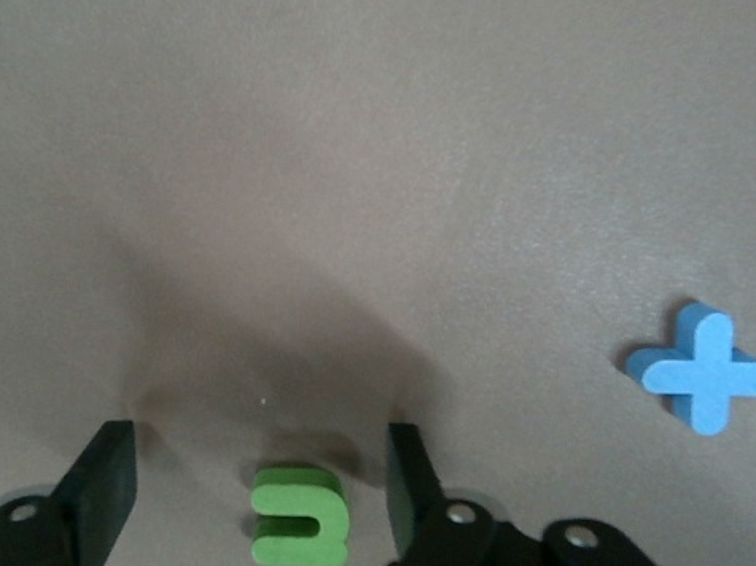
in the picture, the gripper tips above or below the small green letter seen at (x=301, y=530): above
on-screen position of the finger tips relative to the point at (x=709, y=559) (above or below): above
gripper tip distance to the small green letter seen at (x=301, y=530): 19 mm
